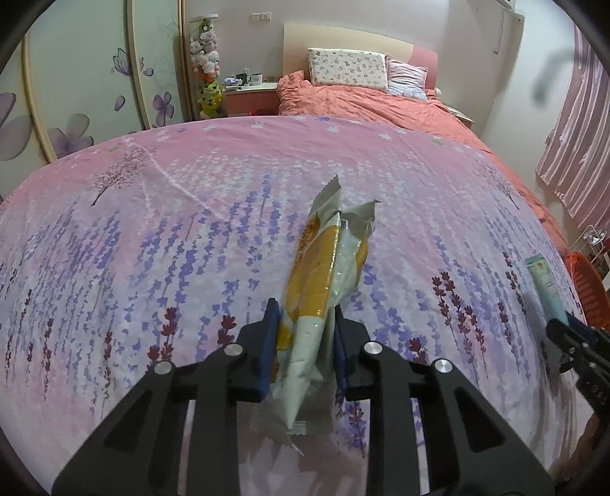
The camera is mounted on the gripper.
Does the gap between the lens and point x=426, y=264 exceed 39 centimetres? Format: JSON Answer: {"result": false}
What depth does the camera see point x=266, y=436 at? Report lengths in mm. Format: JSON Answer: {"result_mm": 86}
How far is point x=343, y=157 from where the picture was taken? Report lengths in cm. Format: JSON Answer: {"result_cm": 25.2}
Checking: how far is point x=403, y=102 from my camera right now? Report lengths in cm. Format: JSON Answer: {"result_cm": 142.1}
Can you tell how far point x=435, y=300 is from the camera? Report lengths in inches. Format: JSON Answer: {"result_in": 5.6}
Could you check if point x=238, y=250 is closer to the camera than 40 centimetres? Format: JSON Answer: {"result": true}
